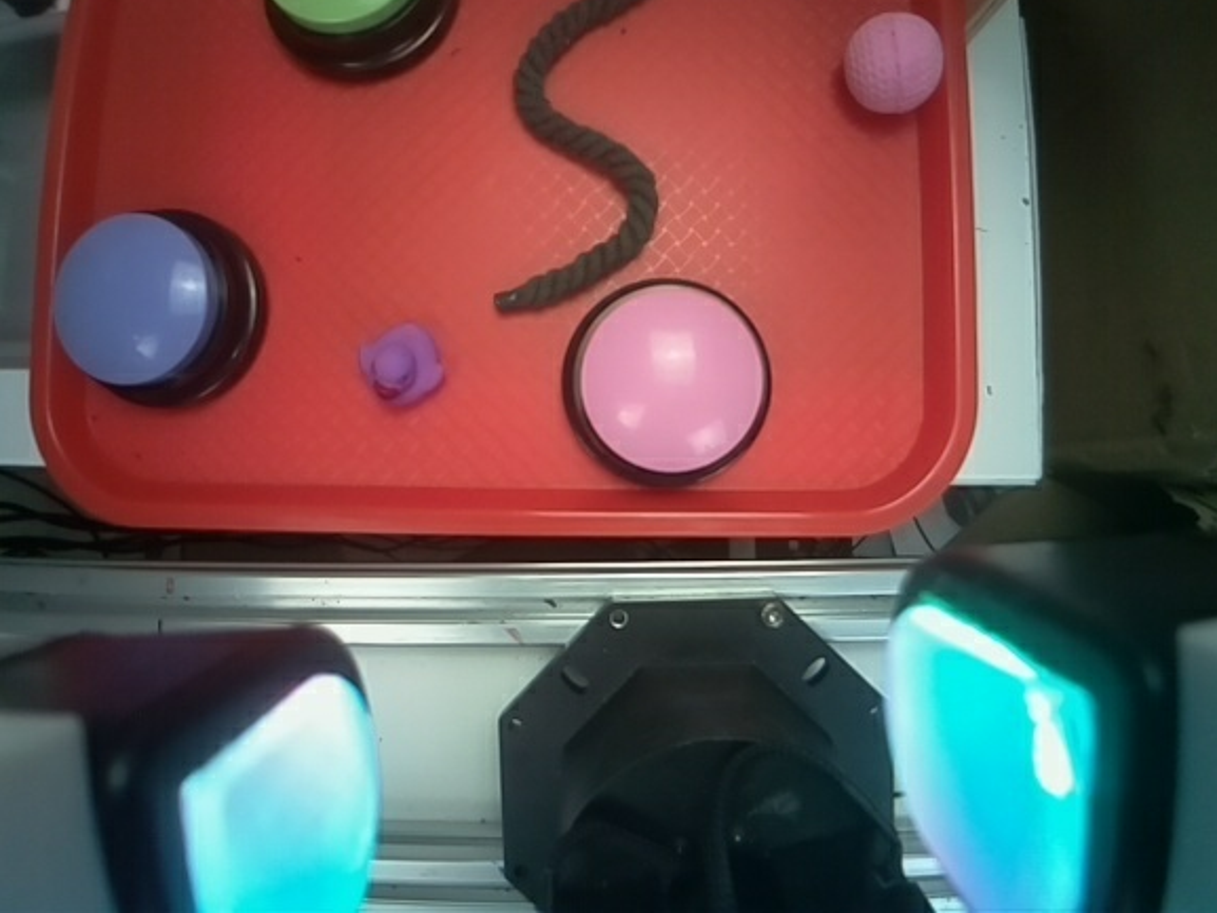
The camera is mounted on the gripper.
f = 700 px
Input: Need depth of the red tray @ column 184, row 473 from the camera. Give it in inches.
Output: 11.4 inches
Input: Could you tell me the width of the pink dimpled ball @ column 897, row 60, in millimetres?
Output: 40 millimetres
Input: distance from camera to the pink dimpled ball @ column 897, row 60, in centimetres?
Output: 27.4 centimetres
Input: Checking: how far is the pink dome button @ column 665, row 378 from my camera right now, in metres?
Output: 0.264 metres
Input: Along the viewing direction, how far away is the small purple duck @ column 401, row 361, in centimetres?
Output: 27.9 centimetres
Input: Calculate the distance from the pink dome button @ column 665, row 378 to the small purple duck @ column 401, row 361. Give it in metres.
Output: 0.107 metres
